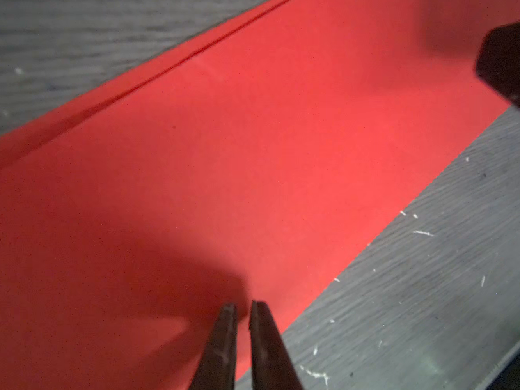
wrist camera: gripper needs up or down to point at the red paper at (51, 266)?
=> Up.
Could you tell me how far to the left or right the red paper is from the fingers in centimeters?
=> Maybe 4.8 centimetres to the left.
